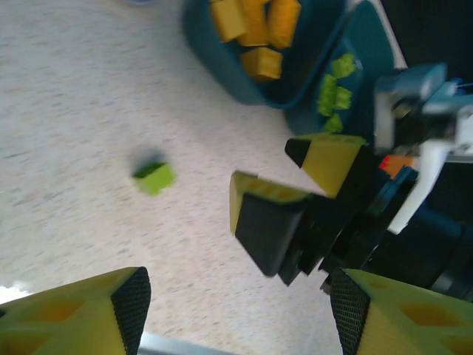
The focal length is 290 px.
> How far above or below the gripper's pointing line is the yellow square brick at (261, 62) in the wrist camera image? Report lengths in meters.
up: 0.04
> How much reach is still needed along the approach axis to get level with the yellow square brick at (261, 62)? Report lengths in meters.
0.30
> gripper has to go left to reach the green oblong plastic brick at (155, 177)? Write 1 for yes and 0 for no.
1
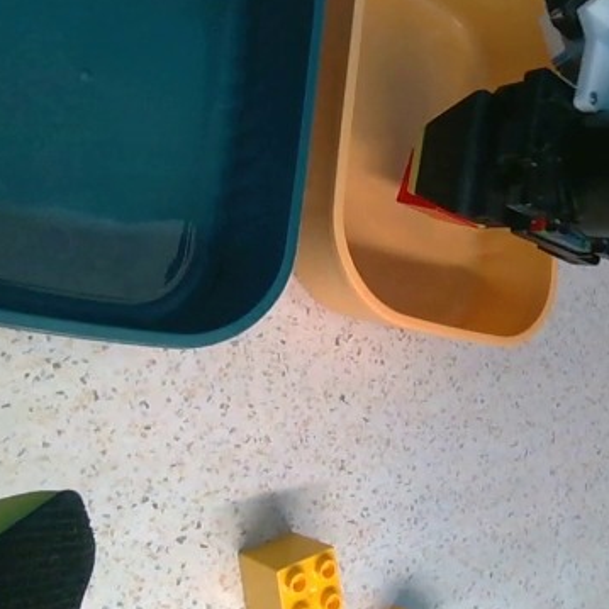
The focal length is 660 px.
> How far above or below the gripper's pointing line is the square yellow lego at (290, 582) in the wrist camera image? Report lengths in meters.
down: 0.18
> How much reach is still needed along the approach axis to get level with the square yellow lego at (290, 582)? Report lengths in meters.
0.13
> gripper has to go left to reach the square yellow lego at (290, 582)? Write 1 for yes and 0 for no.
1
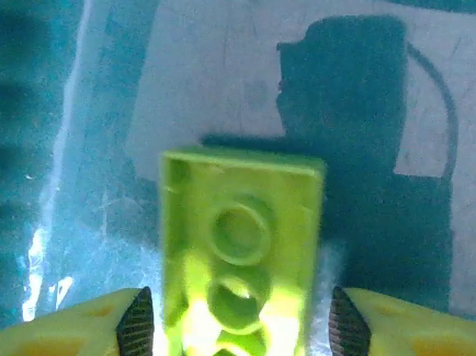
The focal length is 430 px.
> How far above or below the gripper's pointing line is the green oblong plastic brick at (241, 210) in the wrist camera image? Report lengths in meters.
up: 0.02
